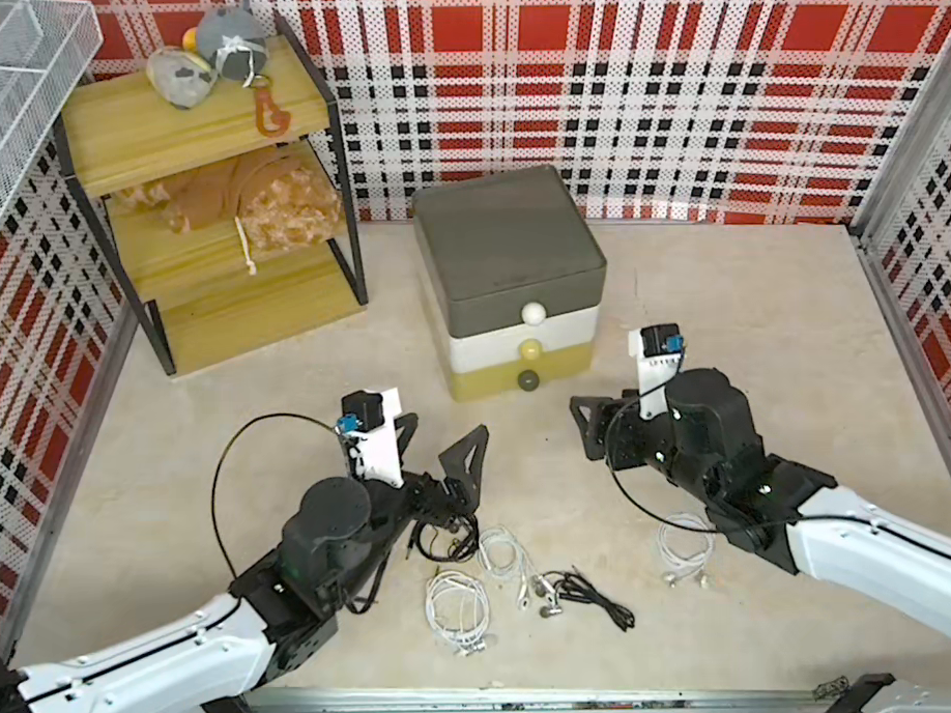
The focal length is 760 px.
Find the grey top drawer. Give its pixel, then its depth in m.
(507, 247), 0.924 m
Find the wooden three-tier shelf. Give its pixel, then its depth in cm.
(211, 210), 91.7 cm
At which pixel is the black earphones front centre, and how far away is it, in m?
(570, 588), 0.866 m
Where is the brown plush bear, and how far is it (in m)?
(283, 201), 0.900 m
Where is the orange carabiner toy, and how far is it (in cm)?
(272, 122), 86.8 cm
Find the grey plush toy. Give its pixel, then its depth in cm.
(234, 43), 87.6 cm
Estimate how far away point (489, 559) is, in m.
0.881
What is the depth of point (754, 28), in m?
1.018
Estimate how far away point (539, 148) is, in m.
1.194
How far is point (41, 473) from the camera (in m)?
0.984
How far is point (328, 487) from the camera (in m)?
0.623
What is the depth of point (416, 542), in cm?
90.3
